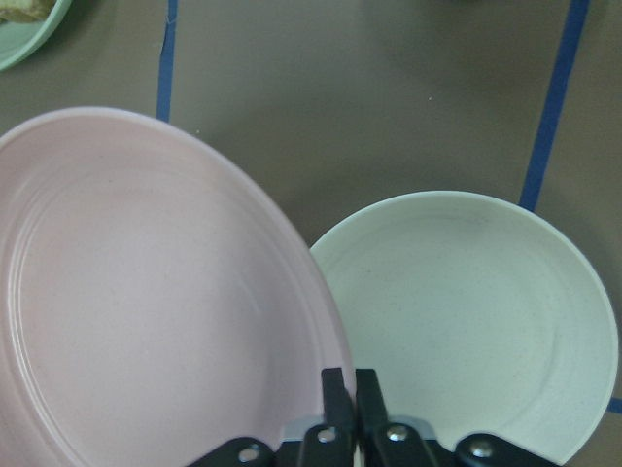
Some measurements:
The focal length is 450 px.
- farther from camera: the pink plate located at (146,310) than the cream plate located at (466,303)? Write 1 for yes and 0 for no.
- 0
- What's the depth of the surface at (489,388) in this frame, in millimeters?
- 266mm.
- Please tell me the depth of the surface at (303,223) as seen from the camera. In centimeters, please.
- 27.9cm.
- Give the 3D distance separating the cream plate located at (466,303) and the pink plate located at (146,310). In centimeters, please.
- 17.5cm.
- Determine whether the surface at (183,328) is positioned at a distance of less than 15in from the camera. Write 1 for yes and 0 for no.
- 1
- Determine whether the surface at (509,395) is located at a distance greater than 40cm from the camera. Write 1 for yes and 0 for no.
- 0
